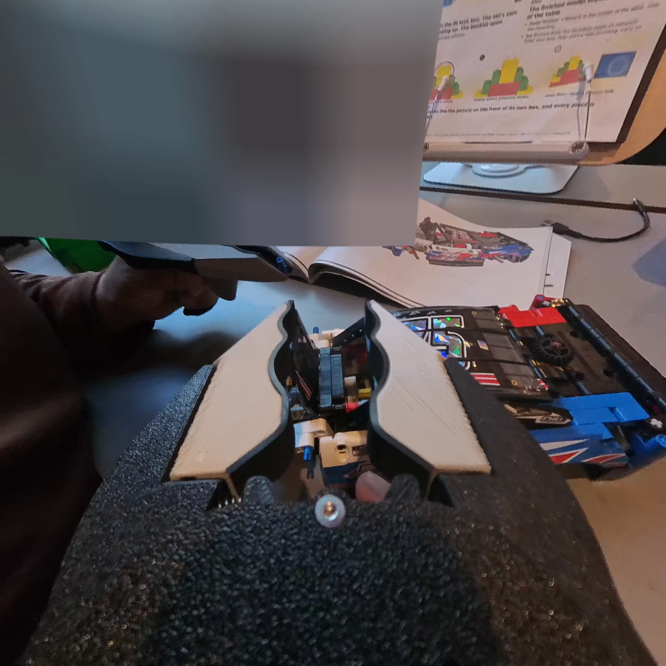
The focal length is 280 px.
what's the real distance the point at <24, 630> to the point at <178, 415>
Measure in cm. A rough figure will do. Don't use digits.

Twenty-five centimetres.

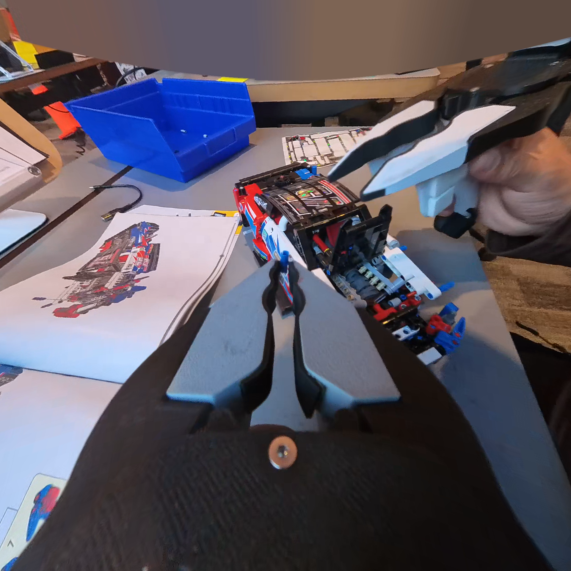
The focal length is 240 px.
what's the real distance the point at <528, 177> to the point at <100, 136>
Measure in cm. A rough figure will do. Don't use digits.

Sixty-five centimetres.

